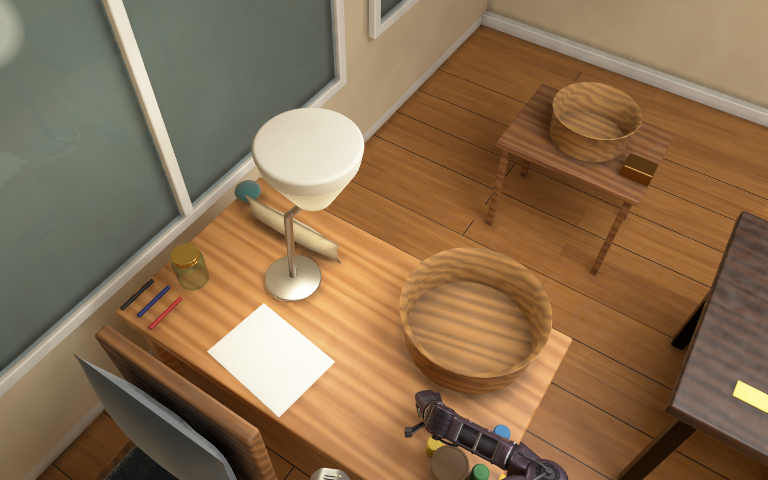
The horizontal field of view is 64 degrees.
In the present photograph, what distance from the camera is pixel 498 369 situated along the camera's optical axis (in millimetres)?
1741

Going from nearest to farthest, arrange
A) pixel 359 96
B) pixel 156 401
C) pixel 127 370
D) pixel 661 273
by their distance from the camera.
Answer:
1. pixel 156 401
2. pixel 127 370
3. pixel 661 273
4. pixel 359 96

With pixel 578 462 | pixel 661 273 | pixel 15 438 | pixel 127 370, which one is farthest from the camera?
pixel 661 273

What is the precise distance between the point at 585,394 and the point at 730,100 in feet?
6.97

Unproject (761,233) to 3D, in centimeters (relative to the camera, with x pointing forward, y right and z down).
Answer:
(205.9, 126.3, -2.2)

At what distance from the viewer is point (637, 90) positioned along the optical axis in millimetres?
3703

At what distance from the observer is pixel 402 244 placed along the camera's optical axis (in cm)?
294.2

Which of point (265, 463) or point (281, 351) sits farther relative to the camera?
point (281, 351)

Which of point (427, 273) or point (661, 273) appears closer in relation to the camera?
point (427, 273)

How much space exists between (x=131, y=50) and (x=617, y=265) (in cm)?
224.5

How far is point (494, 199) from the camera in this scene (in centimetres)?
287.5

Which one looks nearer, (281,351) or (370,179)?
(281,351)

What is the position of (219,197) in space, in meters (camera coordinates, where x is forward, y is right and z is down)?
(2.357, -0.630, -0.163)

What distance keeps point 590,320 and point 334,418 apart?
1.48 metres

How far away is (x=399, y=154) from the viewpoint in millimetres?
3325

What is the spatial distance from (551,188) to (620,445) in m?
1.34

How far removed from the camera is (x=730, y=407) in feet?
5.49

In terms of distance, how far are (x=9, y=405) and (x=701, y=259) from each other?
9.507ft

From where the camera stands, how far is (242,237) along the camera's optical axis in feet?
6.68

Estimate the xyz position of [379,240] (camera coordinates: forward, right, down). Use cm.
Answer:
(203.8, -1.5, 0.2)

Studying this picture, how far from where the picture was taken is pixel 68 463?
2277 millimetres

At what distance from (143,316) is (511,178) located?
6.686ft

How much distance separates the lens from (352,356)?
5.814 feet
